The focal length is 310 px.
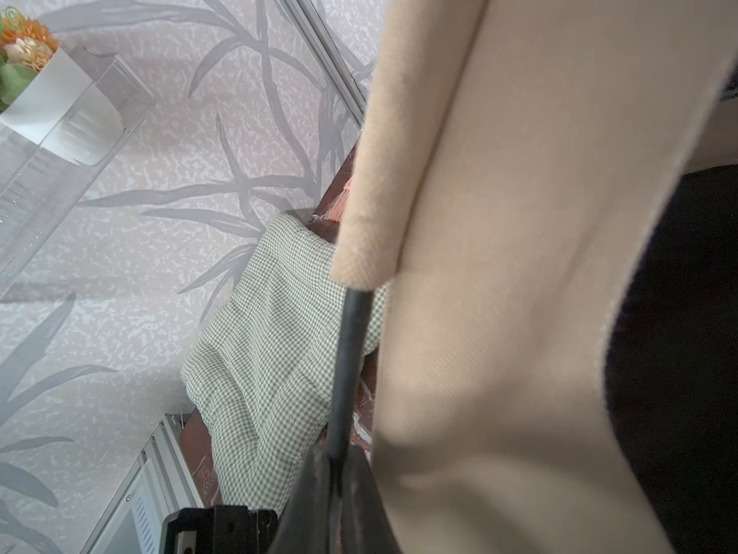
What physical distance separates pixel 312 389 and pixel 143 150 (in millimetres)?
423

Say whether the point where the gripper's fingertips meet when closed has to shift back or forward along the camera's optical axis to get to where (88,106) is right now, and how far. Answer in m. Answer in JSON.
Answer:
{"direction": "forward", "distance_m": 0.209}

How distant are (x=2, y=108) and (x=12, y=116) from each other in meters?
0.02

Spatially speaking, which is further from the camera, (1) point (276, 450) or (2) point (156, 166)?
(2) point (156, 166)

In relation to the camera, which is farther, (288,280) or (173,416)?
(173,416)

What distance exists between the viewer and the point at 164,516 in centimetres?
46.2

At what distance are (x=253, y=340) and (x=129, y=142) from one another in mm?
341

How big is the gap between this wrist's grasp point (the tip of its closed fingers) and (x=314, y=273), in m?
0.39

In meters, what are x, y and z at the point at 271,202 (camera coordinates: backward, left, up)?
(-0.620, 0.202, 0.142)

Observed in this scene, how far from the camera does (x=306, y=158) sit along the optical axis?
2.132 feet

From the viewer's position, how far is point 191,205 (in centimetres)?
51.3

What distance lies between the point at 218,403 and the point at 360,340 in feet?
1.57

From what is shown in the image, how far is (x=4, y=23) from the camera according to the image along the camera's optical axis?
0.26 m

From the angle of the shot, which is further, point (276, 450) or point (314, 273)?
point (314, 273)

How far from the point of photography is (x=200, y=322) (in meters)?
0.58

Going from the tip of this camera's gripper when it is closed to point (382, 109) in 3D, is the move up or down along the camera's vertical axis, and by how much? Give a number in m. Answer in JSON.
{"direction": "up", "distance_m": 0.081}

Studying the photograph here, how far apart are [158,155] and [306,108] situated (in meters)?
0.29

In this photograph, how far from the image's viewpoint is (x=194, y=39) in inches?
17.86

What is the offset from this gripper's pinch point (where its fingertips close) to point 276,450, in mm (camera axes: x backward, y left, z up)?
(-265, 101, -141)

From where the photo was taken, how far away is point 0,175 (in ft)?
1.08

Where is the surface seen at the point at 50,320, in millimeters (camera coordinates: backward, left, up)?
(-413, 478, -61)

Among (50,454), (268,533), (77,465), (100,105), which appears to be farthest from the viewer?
(77,465)

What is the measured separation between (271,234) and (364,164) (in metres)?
0.55

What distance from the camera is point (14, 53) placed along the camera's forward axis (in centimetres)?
26.2

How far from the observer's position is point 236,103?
20.56 inches

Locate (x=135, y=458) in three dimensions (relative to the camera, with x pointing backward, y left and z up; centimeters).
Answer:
(-55.7, 45.8, -33.2)

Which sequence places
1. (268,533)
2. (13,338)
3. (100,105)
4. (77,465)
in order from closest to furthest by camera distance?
(268,533)
(100,105)
(13,338)
(77,465)
